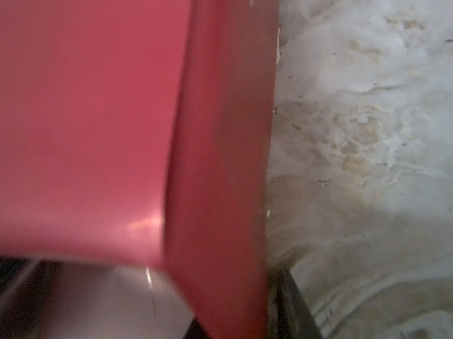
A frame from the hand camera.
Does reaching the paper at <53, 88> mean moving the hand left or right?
left
